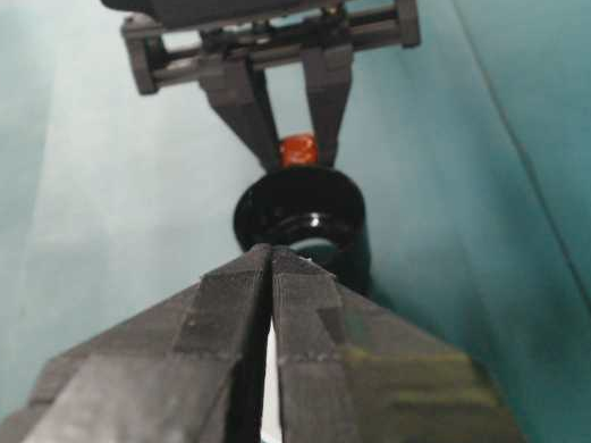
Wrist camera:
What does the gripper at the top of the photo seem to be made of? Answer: Metal or hard plastic
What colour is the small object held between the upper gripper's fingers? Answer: Orange-red
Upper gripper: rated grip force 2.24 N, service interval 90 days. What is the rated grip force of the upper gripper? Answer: 2.24 N
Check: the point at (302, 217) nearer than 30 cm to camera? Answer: no
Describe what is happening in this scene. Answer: A robot gripper at the top of the view is holding a small object between its two fingers, at the rim of a round, open cup. The cup stands on a plain surface, and the fingers of another gripper reach in from the bottom of the view.
